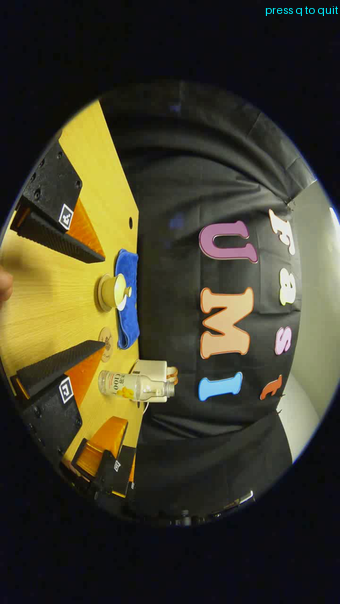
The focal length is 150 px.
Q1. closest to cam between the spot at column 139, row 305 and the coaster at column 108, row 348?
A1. The closer one is the coaster at column 108, row 348.

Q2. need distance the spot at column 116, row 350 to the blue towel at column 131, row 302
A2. I'd say 0.170 m.

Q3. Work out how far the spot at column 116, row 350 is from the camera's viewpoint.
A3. It's 0.425 m away.

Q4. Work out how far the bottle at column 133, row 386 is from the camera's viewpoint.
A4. 0.276 m, roughly.

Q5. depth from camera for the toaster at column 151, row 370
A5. It's about 0.555 m away.

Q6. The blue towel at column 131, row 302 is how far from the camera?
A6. 0.501 m from the camera.

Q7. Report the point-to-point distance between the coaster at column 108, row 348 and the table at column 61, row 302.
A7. Best guess: 0.214 m.

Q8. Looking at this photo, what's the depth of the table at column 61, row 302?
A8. Somewhere near 0.181 m.

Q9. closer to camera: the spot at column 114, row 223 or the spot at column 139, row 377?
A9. Should be the spot at column 139, row 377.

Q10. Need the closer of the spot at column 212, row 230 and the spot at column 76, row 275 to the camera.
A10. Pretty sure it's the spot at column 76, row 275.

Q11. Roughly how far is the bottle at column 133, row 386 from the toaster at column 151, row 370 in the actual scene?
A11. Approximately 0.296 m.

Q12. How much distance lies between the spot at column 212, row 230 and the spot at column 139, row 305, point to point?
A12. Approximately 0.549 m.

